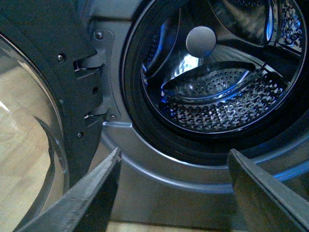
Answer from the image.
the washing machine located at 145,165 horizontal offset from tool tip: 3 centimetres to the left
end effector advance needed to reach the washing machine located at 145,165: 24 centimetres
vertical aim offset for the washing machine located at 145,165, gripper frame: 23 centimetres down
